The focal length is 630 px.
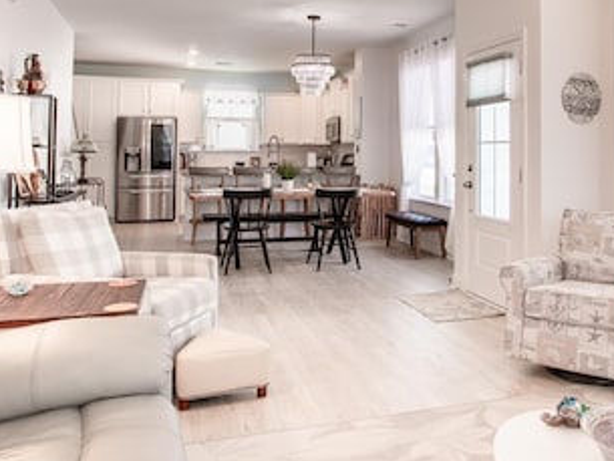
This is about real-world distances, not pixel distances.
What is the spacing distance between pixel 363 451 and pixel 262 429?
0.50 metres

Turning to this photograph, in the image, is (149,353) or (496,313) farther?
(496,313)

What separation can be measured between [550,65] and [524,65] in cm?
22

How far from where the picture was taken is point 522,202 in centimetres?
439

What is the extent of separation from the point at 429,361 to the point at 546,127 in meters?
1.83

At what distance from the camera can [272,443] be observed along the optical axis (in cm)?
265

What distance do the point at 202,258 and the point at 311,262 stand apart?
3.18 meters

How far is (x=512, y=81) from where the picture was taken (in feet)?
14.4

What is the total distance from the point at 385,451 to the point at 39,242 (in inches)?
79.8

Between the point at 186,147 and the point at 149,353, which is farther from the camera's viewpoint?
the point at 186,147

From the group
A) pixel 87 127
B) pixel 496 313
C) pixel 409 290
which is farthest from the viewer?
pixel 87 127

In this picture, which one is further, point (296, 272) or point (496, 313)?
point (296, 272)

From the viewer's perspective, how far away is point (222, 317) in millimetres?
4725

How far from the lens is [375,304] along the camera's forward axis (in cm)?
497

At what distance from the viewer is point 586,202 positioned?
4233 mm

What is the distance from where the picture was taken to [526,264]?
3314mm

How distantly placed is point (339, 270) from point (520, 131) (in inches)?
105

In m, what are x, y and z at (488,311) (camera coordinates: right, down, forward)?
(1.39, 0.62, 4.65)

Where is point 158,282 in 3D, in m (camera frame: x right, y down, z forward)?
(-0.77, 0.27, 3.59)

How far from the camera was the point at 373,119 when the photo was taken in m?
8.83

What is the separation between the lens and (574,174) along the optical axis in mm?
4185

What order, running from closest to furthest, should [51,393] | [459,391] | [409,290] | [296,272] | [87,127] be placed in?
[51,393]
[459,391]
[409,290]
[296,272]
[87,127]

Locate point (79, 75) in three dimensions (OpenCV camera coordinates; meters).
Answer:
(-3.59, -2.54, 10.79)
